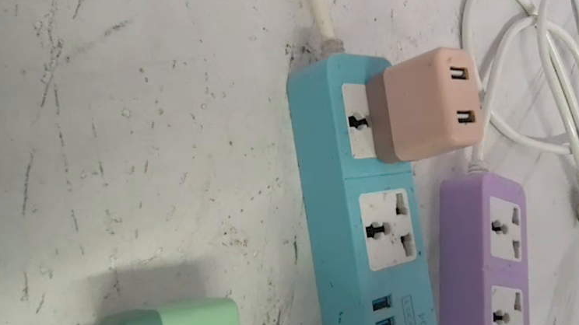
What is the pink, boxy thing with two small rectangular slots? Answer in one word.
Charger
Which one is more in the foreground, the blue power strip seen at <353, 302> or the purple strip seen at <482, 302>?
the blue power strip
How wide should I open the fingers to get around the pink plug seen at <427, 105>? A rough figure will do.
50 mm
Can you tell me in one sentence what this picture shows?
A blue power strip with a pink USB charger plugged into it lies on a scuffed white surface, next to a purple power strip, some white cables and part of a light green object.
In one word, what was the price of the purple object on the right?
Unknown
